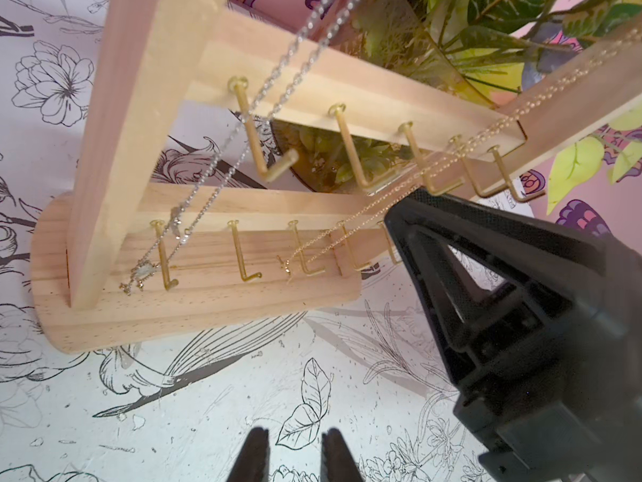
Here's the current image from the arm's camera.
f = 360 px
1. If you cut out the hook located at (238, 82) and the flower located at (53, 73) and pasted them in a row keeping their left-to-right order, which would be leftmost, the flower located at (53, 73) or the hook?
The flower.
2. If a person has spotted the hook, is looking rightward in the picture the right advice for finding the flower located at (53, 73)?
No.
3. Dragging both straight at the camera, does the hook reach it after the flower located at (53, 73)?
No.
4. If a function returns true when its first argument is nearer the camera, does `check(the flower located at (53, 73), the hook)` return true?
No.
